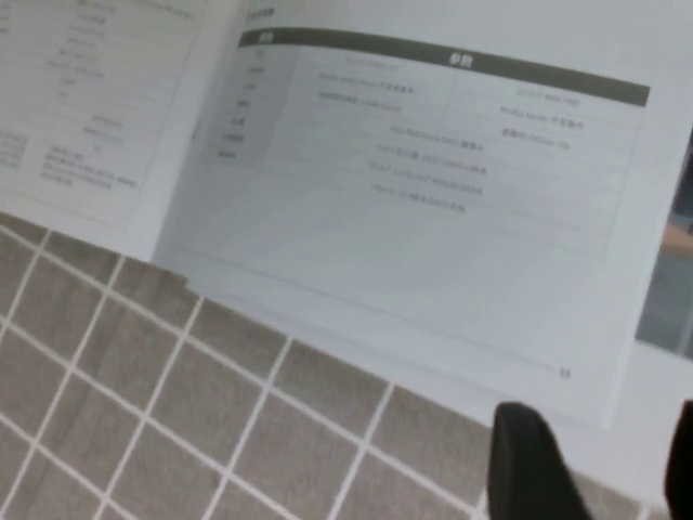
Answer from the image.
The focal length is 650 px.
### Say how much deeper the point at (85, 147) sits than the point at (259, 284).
6.2 cm

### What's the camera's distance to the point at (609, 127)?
23.4 cm

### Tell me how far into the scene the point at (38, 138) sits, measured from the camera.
34.2 cm

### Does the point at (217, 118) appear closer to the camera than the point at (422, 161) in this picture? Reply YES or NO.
NO

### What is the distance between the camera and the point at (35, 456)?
31.6 cm

